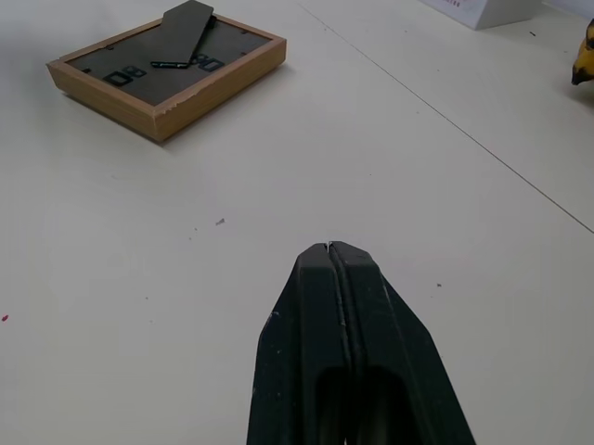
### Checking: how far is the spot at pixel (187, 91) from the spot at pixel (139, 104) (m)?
0.036

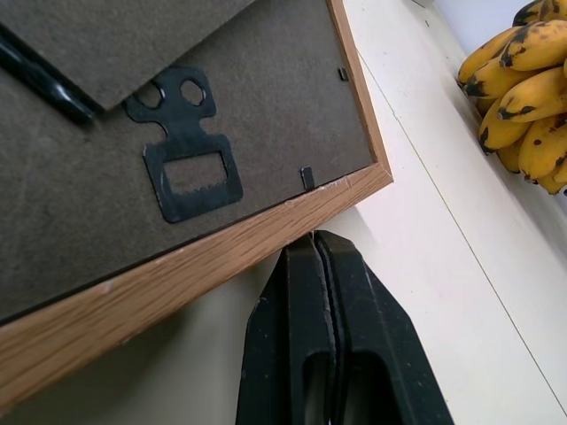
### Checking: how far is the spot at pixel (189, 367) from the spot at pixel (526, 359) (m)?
0.215

